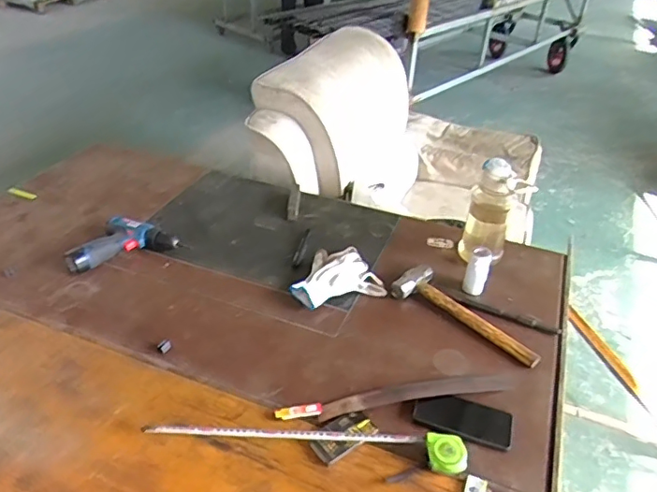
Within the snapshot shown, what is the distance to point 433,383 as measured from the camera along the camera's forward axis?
961 millimetres

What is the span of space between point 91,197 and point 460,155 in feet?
4.756

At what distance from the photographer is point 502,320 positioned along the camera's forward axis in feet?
3.598

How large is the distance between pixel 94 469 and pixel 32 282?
49.5cm

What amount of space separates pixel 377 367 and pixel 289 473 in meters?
0.258

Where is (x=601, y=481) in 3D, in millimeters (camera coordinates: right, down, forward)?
(819, 706, 1651)

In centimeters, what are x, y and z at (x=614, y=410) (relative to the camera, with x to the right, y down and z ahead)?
(98.4, 56.5, 189.4)

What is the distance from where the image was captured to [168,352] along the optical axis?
39.32 inches

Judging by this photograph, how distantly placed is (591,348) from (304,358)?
153.6cm

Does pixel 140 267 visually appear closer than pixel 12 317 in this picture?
No

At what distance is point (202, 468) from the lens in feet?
2.685

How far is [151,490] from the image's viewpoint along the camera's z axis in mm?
786

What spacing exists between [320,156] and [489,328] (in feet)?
2.800

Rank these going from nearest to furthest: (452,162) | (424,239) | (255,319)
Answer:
1. (255,319)
2. (424,239)
3. (452,162)

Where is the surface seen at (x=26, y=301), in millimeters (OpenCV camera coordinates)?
(-587, 108, 1070)

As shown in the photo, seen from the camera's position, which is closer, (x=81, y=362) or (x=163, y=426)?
(x=163, y=426)

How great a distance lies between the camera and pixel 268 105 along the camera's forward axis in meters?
1.700

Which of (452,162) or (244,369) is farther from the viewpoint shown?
(452,162)

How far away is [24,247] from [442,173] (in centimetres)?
160.6

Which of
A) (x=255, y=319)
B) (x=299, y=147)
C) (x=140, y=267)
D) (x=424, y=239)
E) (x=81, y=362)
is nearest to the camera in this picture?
(x=81, y=362)

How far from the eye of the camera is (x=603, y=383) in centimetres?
197.7

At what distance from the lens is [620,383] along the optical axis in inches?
78.77

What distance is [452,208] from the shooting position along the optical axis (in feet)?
7.283
